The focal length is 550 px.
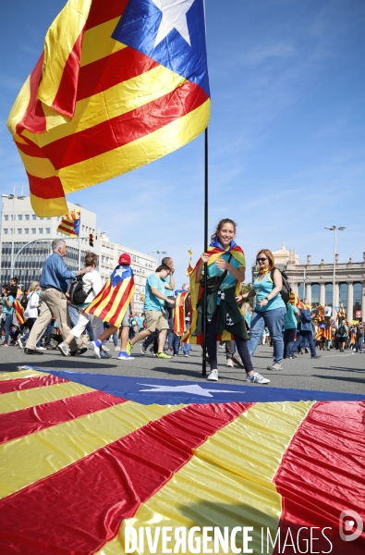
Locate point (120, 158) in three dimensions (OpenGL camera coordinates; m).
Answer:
(-0.61, 1.17, -5.43)

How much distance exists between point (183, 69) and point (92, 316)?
5799mm

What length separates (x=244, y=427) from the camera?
3297 mm

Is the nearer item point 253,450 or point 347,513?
point 347,513

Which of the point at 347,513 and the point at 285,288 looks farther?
the point at 285,288

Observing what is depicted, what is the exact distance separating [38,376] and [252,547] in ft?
12.2

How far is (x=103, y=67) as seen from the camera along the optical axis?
218 inches

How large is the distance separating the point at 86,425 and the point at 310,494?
1.47 metres

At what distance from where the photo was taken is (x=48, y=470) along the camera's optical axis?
2.30 meters

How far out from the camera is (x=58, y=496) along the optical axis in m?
2.00

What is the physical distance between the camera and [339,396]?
5.07m

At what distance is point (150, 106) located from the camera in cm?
562

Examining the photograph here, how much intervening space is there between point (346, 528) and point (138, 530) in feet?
2.27

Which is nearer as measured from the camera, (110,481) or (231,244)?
(110,481)

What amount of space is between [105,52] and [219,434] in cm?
413

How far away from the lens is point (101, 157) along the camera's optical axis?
17.7 ft

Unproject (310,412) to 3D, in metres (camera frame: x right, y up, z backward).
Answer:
(0.91, -0.95, -3.92)

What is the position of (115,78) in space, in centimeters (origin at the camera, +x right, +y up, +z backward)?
(-67, 200, -555)

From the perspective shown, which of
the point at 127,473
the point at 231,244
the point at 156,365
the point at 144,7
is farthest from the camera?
the point at 156,365

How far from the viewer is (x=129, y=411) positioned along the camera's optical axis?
361 cm

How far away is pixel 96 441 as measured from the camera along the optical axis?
2799 mm

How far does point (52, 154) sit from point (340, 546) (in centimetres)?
448

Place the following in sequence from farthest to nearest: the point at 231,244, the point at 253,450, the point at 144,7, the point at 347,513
the point at 231,244
the point at 144,7
the point at 253,450
the point at 347,513
